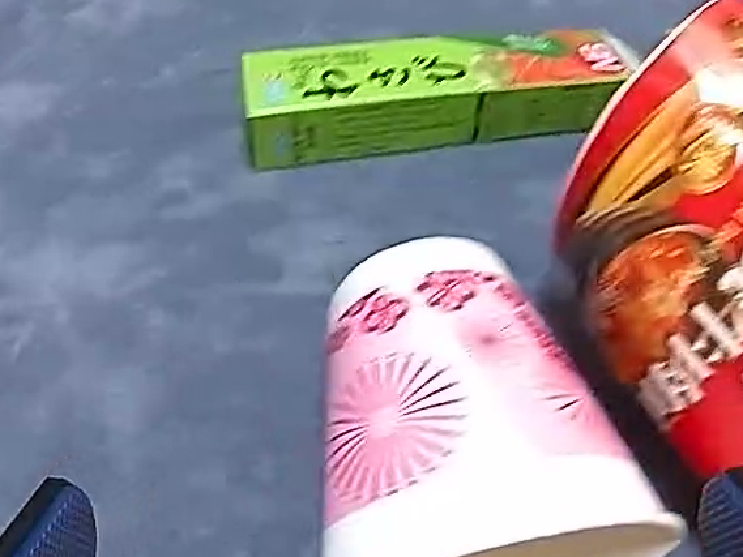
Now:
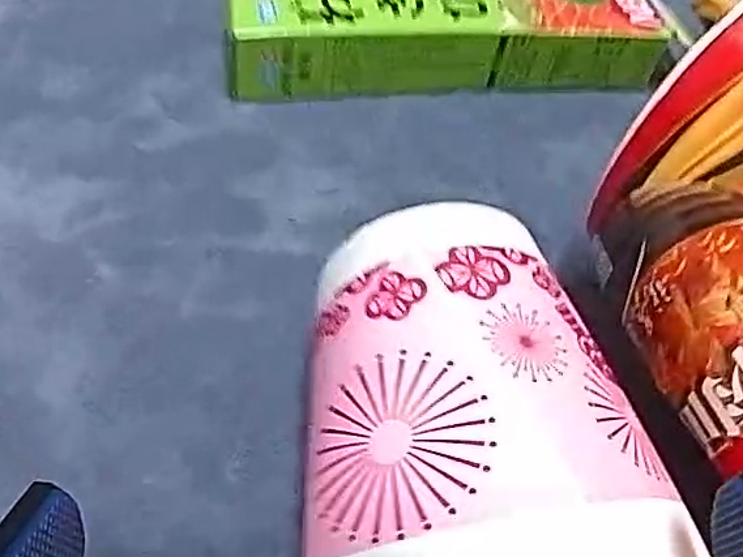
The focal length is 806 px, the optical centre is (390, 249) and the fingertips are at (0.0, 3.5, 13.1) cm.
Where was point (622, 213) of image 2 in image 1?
[578, 234]
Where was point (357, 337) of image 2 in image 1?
[356, 348]
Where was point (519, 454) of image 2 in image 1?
[487, 423]
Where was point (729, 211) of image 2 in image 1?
[658, 223]
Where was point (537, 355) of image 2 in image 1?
[499, 349]
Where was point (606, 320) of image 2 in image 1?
[572, 324]
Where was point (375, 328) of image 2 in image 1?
[369, 340]
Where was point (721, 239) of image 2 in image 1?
[652, 246]
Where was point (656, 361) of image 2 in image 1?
[613, 354]
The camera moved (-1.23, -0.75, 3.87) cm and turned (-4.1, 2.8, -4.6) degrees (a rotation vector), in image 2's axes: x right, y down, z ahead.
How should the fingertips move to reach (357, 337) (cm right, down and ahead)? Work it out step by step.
Match in image 1: (356, 348)
Lens distortion: small
Without the rotation = (356, 348) rotated by (4.1, -2.8, 4.6) degrees = (311, 286)
Shift in y = 286 - 337 = -51 px
Pixels from centre = 286 - 249 = 37 px
Depth = (focal length * move down - pixels from centre * move ahead) / shift = (806 * (-0.75) - 37 * 3.87) / (-51) = (-604.5 - 143.19) / (-51) = -747.69 / (-51) = 14.7 cm
Right of the camera = (x - centre x) * depth / focal length = (357 - 390) * 14.7 / 806 = -0.6 cm
Down from the camera = (y - centre y) * depth / focal length = (337 - 249) * 14.7 / 806 = 1.6 cm
Offset = (right, down, depth) - fingertips = (-0.6, 1.6, 14.7) - (0.0, 3.5, 13.1) = (-0.6, -1.9, 1.6) cm
Between the fingers? no
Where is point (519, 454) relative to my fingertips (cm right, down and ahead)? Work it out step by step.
Match in image 1: (487, 423)
Lens distortion: small
Without the rotation = (487, 423) rotated by (4.1, -2.8, 4.6) degrees = (435, 368)
Shift in y = 368 - 454 = -86 px
Pixels from centre = 368 - 249 = 119 px
Depth = (focal length * move down - pixels from centre * move ahead) / shift = (806 * (-0.75) - 119 * 3.87) / (-86) = (-604.5 - 460.53) / (-86) = -1065.03 / (-86) = 12.4 cm
Right of the camera = (x - centre x) * depth / focal length = (519 - 390) * 12.4 / 806 = 2.0 cm
Down from the camera = (y - centre y) * depth / focal length = (454 - 249) * 12.4 / 806 = 3.2 cm
Offset = (right, down, depth) - fingertips = (2.0, 3.2, 12.4) - (0.0, 3.5, 13.1) = (2.0, -0.3, -0.7) cm
Between the fingers? maybe
